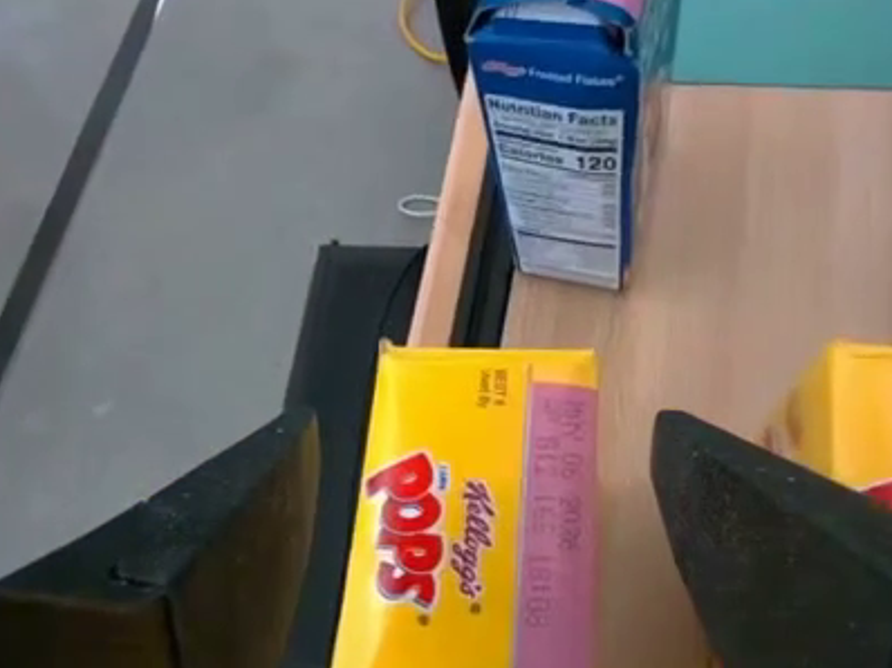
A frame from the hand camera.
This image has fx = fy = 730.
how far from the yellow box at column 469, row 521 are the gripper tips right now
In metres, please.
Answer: approx. 0.02 metres
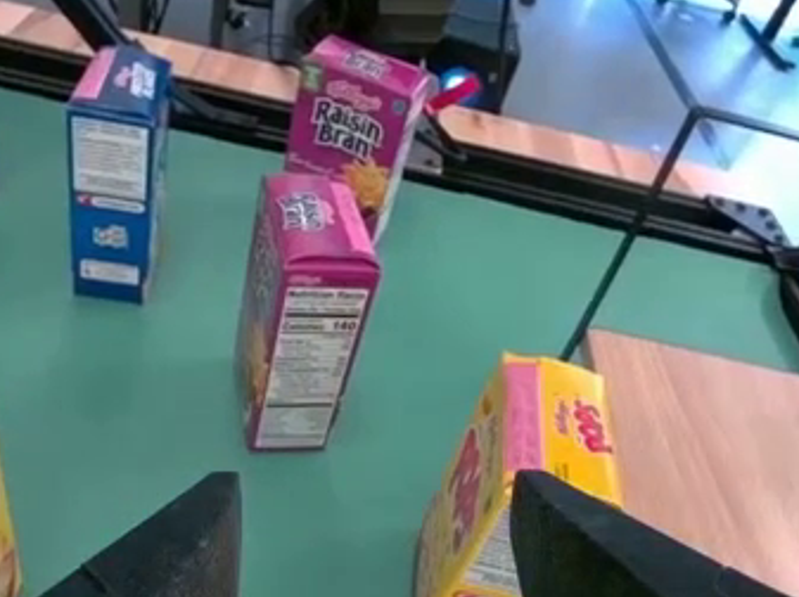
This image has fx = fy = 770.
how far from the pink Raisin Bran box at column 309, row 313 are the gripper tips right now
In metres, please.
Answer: approx. 0.23 metres
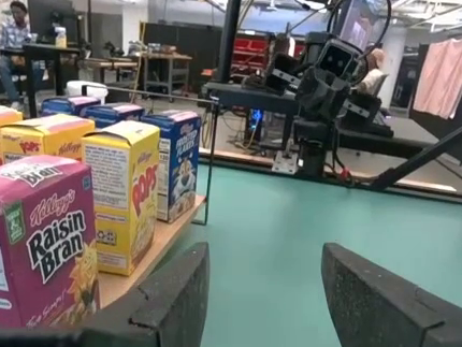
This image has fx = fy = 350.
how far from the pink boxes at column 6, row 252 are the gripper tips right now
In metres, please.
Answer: approx. 0.12 metres
